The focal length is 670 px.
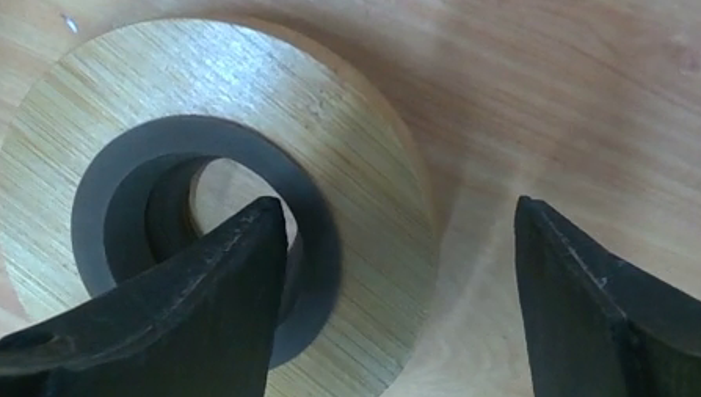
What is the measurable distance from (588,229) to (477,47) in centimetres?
5.0

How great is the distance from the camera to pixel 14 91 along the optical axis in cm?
17.3

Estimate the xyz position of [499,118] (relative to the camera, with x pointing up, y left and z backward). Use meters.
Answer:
(0.018, -0.034, -0.149)

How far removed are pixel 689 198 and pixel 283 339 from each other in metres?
0.095

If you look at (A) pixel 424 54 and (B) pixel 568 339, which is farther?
(A) pixel 424 54

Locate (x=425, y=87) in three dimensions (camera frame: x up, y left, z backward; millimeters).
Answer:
(25, -17, -150)

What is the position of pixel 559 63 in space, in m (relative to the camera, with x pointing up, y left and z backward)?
(0.029, -0.046, -0.142)

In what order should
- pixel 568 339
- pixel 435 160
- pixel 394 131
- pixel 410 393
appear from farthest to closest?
1. pixel 410 393
2. pixel 435 160
3. pixel 394 131
4. pixel 568 339

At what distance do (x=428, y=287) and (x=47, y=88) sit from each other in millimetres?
91

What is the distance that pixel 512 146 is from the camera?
151 mm

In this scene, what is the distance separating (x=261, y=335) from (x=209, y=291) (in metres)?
0.035

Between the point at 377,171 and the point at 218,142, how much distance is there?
0.033 m

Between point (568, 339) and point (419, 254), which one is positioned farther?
point (419, 254)

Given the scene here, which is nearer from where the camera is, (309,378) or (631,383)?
(631,383)

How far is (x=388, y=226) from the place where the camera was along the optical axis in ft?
0.457

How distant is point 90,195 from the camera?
15.1cm

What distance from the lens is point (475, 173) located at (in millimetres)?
155

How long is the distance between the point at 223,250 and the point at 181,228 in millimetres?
66

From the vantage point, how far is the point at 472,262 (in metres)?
0.163

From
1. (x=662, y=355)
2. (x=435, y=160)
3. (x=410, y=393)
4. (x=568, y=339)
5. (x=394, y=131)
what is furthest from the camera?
(x=410, y=393)

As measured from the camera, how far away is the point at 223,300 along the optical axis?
0.101 m

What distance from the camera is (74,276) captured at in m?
0.160

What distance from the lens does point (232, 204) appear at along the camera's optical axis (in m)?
0.171
